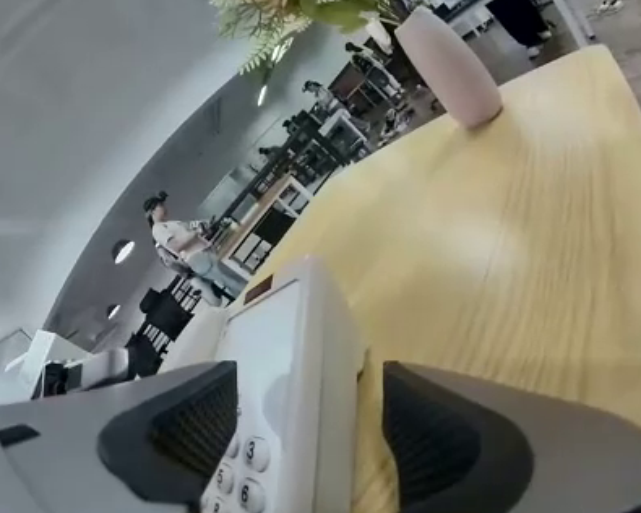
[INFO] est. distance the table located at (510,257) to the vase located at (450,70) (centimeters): 20
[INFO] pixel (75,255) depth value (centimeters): 226
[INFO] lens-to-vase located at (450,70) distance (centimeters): 20
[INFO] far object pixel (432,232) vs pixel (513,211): pixel (432,232)
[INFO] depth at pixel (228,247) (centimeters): 207
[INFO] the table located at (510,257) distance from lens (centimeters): 14
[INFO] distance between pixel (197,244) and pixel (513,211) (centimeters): 232
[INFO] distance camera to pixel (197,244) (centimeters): 209
